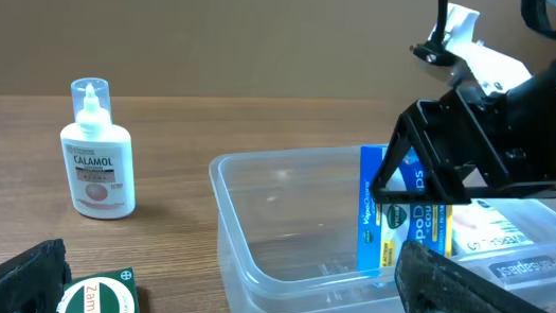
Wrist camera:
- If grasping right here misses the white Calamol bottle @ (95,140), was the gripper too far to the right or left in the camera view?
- Right.
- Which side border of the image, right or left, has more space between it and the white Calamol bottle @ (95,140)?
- Right.
